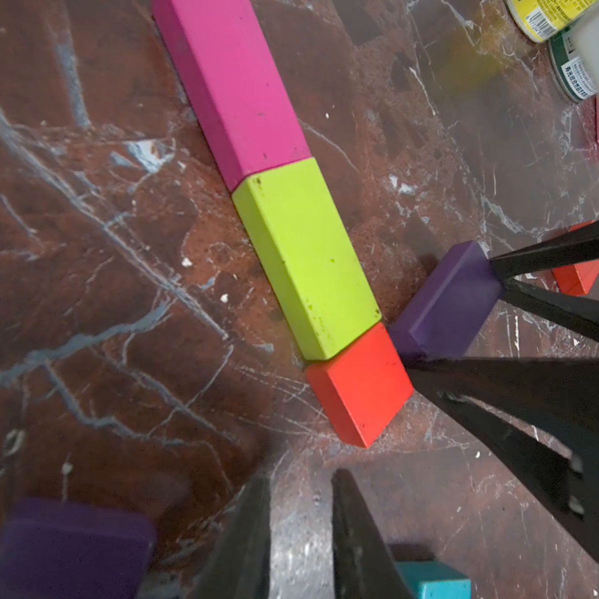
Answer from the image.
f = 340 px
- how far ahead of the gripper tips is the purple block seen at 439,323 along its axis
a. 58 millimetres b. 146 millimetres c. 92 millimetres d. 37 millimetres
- a
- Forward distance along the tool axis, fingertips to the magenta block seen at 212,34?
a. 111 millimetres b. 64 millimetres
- b
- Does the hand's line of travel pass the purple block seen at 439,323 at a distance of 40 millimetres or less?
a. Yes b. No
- b
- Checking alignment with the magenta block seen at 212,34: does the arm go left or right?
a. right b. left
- b
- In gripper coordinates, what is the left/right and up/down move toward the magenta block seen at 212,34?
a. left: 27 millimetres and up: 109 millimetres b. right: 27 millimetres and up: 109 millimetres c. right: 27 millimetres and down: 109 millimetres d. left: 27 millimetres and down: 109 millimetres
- a
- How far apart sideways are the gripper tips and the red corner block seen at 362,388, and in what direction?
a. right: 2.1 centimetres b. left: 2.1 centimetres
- a
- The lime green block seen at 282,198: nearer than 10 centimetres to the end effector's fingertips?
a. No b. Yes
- b
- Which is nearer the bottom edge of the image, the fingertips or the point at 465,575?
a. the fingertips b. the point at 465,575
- b
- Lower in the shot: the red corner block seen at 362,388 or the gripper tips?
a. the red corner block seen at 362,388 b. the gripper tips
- b
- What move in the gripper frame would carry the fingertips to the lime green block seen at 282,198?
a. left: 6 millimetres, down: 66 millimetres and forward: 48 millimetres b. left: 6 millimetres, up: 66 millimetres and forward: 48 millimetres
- b
